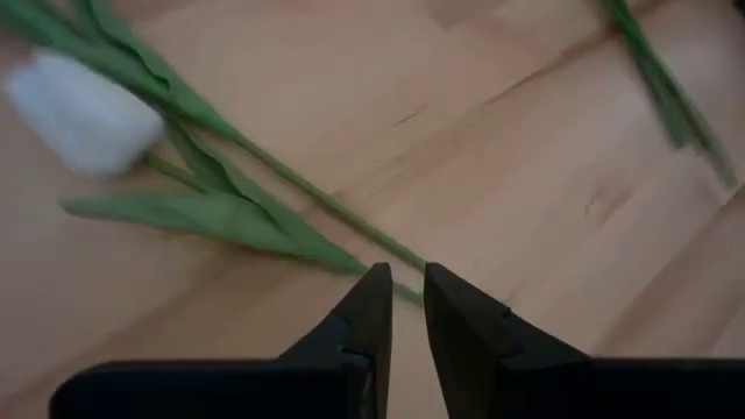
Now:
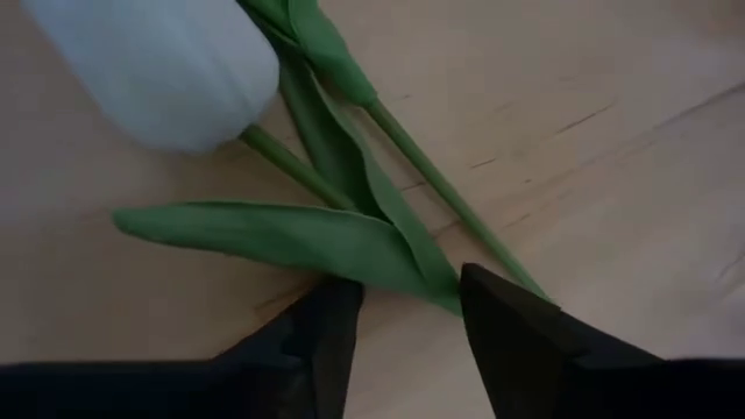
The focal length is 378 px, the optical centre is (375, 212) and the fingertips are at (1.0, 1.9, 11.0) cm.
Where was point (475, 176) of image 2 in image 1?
[325, 172]
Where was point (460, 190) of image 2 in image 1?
[313, 182]
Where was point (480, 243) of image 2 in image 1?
[342, 218]
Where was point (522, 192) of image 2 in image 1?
[369, 173]
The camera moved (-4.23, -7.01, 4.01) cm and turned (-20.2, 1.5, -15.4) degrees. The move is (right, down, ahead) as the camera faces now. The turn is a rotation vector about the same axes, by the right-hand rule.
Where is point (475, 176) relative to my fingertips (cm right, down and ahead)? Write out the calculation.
Same point in image 1: (325, 172)
Lens distortion: small
With the camera's turn undone = (325, 172) rotated by (20.2, -1.5, 15.4) degrees = (342, 11)
Parallax in y = 11 − 176 = -165 px
Pixels from centre = 11 − 212 = -201 px
Depth = (focal length × move down − pixels from centre × move ahead) ÷ parallax = (378 × (-7.01) − (-201) × 4.01) ÷ (-165) = (-2649.78 − (-806.01)) ÷ (-165) = -1843.77 ÷ (-165) = 11.2 cm
Right of the camera = (x − centre x) × depth ÷ focal length = (475 − 375) × 11.2 ÷ 378 = 3.0 cm
Down from the camera = (y − centre y) × depth ÷ focal length = (176 − 212) × 11.2 ÷ 378 = -1.1 cm
Offset = (right, down, depth) − fingertips = (3.0, -1.1, 11.2) − (1.0, 1.9, 11.0) = (2.0, -3.0, 0.2) cm
Between the fingers? no
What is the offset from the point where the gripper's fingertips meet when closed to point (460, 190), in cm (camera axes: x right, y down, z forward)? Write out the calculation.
Same point in image 1: (313, 182)
Lens distortion: small
With the camera's turn undone = (313, 182) rotated by (20.2, -1.5, 15.4) degrees = (326, 20)
Parallax in y = 20 − 190 = -170 px
Pixels from centre = 20 − 212 = -192 px
Depth = (focal length × move down − pixels from centre × move ahead) ÷ parallax = (378 × (-7.01) − (-192) × 4.01) ÷ (-170) = (-2649.78 − (-769.92)) ÷ (-170) = -1879.86 ÷ (-170) = 11.1 cm
Right of the camera = (x − centre x) × depth ÷ focal length = (460 − 375) × 11.1 ÷ 378 = 2.5 cm
Down from the camera = (y − centre y) × depth ÷ focal length = (190 − 212) × 11.1 ÷ 378 = -0.6 cm
Offset = (right, down, depth) − fingertips = (2.5, -0.6, 11.1) − (1.0, 1.9, 11.0) = (1.5, -2.5, 0.1) cm
Between the fingers? no
